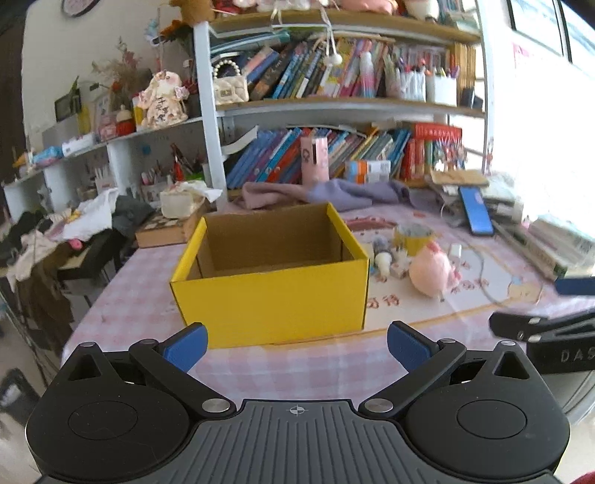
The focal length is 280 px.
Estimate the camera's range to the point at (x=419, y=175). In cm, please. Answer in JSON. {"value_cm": 91.6}
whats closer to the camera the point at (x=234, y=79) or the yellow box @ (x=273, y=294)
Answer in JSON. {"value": "yellow box @ (x=273, y=294)"}
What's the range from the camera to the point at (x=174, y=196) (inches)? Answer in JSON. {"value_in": 25.2}
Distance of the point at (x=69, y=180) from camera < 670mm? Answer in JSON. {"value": false}
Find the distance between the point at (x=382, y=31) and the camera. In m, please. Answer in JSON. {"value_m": 0.655}
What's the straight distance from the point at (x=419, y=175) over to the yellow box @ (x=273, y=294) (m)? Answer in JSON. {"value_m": 0.833}
